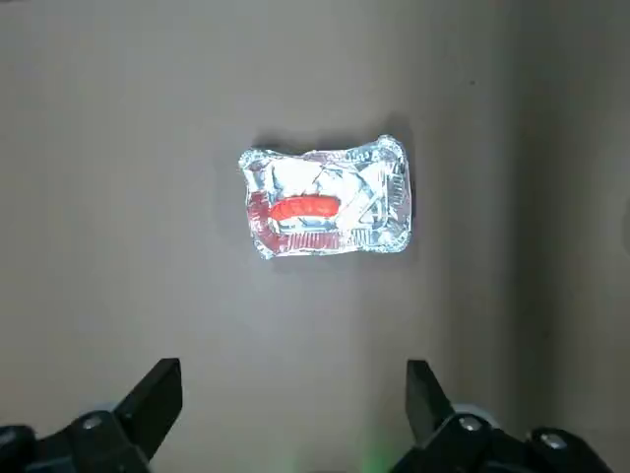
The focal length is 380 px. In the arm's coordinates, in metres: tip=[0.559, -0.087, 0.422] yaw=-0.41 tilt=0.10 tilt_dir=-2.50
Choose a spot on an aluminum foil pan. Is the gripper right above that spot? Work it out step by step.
Aluminum foil pan: at (342, 201)
Spot straight below the gripper: (330, 215)
Gap right in the image ~ 0.016 m
Gap up in the image ~ 0.020 m
Image right, in the arm's axes = (cos(yaw), sin(yaw)) = (cos(-0.41), sin(-0.41)) = (0.917, -0.399)
Image up, in the arm's axes = (-sin(yaw), cos(yaw)) = (0.399, 0.917)
Move = gap right * image right + gap up * image up = 0.016 * (0.917, -0.399) + 0.020 * (0.399, 0.917) = (0.023, 0.012) m
Goal = tip + move = (0.559, -0.087) + (0.023, 0.012) = (0.582, -0.075) m
Distance to move = sqrt(0.023**2 + 0.012**2) = 0.026 m
Lined up (within 0.02 m)? 0.026 >= 0.02, so no
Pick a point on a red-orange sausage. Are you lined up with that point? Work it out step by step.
Red-orange sausage: at (300, 206)
Spot straight below the gripper: (330, 215)
Gap right in the image ~ -0.044 m
Gap up in the image ~ 0.014 m
Image right, in the arm's axes = (cos(yaw), sin(yaw)) = (cos(-0.41), sin(-0.41)) = (0.917, -0.399)
Image up, in the arm's axes = (-sin(yaw), cos(yaw)) = (0.399, 0.917)
Move = gap right * image right + gap up * image up = -0.044 * (0.917, -0.399) + 0.014 * (0.399, 0.917) = (-0.035, 0.030) m
Goal = tip + move = (0.559, -0.087) + (-0.035, 0.030) = (0.524, -0.057) m
Distance to move = sqrt((-0.035)**2 + 0.030**2) = 0.046 m
Lined up (within 0.02 m)? 0.046 >= 0.02, so no
